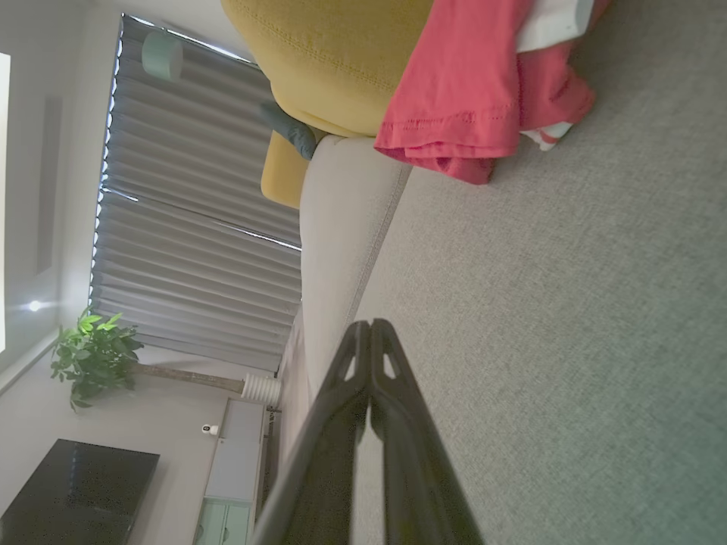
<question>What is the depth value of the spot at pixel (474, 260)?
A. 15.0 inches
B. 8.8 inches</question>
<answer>B</answer>
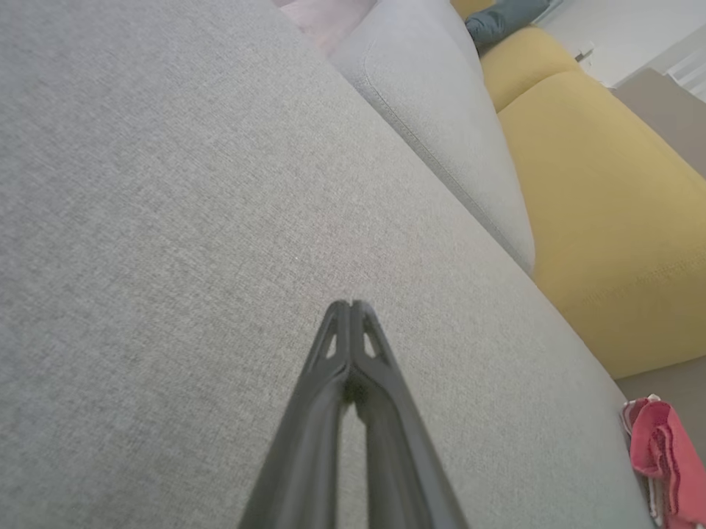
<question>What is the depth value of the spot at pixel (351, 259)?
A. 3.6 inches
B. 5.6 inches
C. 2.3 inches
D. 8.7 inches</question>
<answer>D</answer>
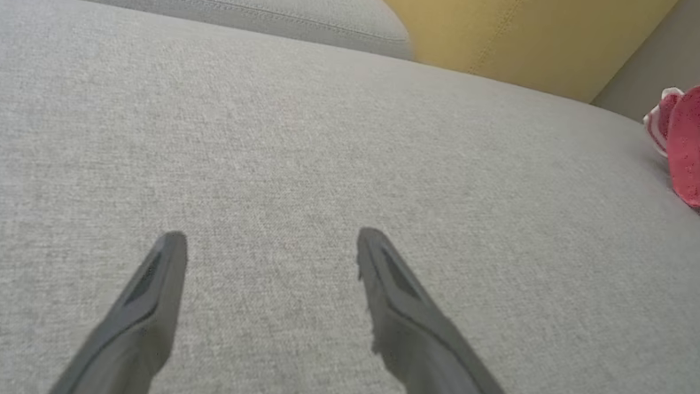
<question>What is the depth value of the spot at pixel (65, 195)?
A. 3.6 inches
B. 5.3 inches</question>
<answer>B</answer>
